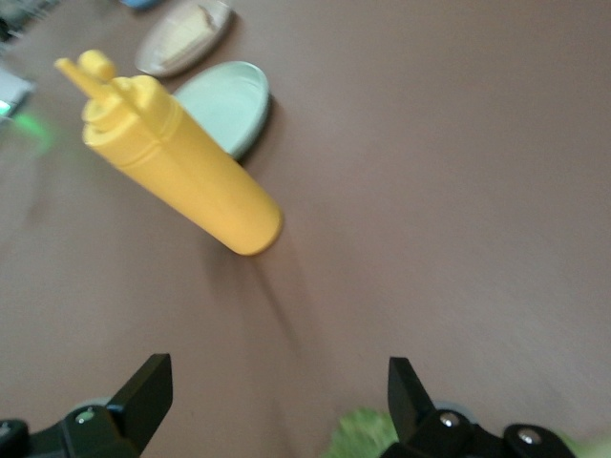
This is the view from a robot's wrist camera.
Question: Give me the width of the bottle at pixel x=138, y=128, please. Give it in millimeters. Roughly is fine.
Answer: 58 mm.

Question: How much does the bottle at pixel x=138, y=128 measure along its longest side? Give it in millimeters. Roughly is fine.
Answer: 201 mm.

